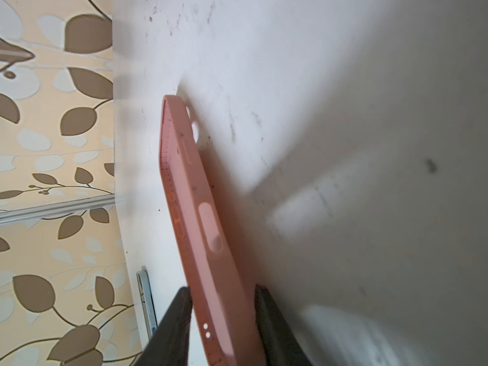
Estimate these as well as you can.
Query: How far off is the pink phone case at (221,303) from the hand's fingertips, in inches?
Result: Approximately 0.7 inches.
